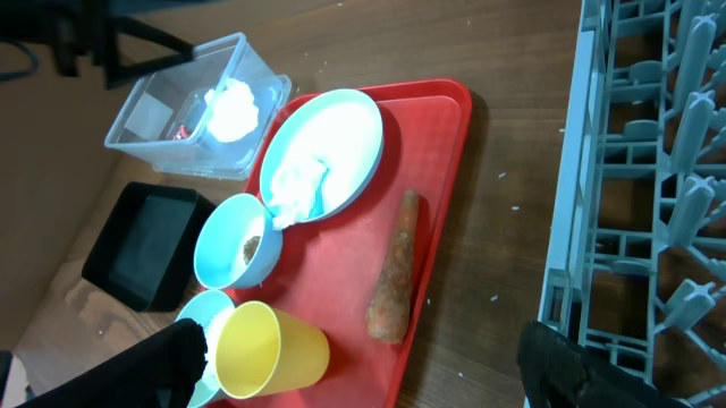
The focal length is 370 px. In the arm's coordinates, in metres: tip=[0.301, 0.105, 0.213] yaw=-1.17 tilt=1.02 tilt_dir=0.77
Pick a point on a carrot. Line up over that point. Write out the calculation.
Carrot: at (389, 306)
Where the gripper would land: (513, 378)
Error right in the picture ≈ -0.083 m
Error up in the picture ≈ 0.055 m
Picture right, in the arm's axes = (cos(yaw), sin(yaw)) = (cos(-1.17), sin(-1.17)) = (0.390, -0.921)
Picture up, in the arm's axes = (-sin(yaw), cos(yaw)) = (0.921, 0.390)
Move = error right × picture right + error up × picture up = -0.083 × (0.390, -0.921) + 0.055 × (0.921, 0.390) = (0.018, 0.098) m
Target = tip + move = (0.301, 0.105) + (0.018, 0.098) = (0.319, 0.203) m
Length of the move = √(0.018² + 0.098²) = 0.100 m
Already lined up (within 0.02 m)? 0.100 ≥ 0.02, so no
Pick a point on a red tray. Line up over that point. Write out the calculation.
Red tray: at (321, 281)
Where the gripper would land: (513, 378)
Error right in the picture ≈ -0.178 m
Error up in the picture ≈ 0.097 m
Picture right, in the arm's axes = (cos(yaw), sin(yaw)) = (cos(-1.17), sin(-1.17)) = (0.390, -0.921)
Picture up, in the arm's axes = (-sin(yaw), cos(yaw)) = (0.921, 0.390)
Move = error right × picture right + error up × picture up = -0.178 × (0.390, -0.921) + 0.097 × (0.921, 0.390) = (0.020, 0.202) m
Target = tip + move = (0.301, 0.105) + (0.020, 0.202) = (0.321, 0.307) m
Length of the move = √(0.020² + 0.202²) = 0.203 m
Already lined up (within 0.02 m)? 0.203 ≥ 0.02, so no
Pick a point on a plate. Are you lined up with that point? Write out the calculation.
Plate: at (331, 129)
Where the gripper would land: (513, 378)
Error right in the picture ≈ -0.173 m
Error up in the picture ≈ 0.296 m
Picture right, in the arm's axes = (cos(yaw), sin(yaw)) = (cos(-1.17), sin(-1.17)) = (0.390, -0.921)
Picture up, in the arm's axes = (-sin(yaw), cos(yaw)) = (0.921, 0.390)
Move = error right × picture right + error up × picture up = -0.173 × (0.390, -0.921) + 0.296 × (0.921, 0.390) = (0.205, 0.275) m
Target = tip + move = (0.301, 0.105) + (0.205, 0.275) = (0.506, 0.380) m
Length of the move = √(0.205² + 0.275²) = 0.343 m
Lined up (within 0.02 m)? 0.343 ≥ 0.02, so no
